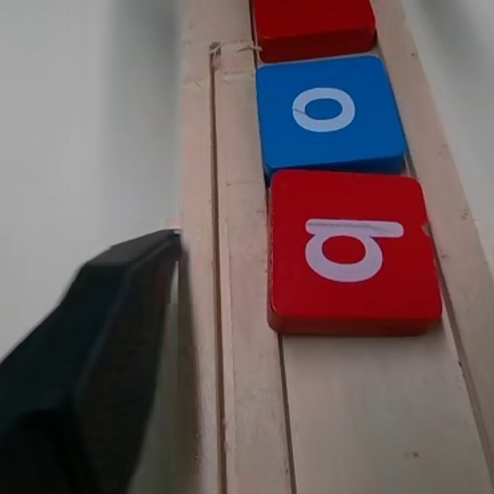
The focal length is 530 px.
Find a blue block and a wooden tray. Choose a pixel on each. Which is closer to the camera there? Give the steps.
Blue block: pixel (329, 116), depth ≈ 11.0 cm
Wooden tray: pixel (320, 426), depth ≈ 8.8 cm
Depths: 8.8 < 11.0
Closer to the camera: wooden tray
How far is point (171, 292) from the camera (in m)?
0.098
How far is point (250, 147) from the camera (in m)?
0.118
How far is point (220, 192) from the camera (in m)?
0.111
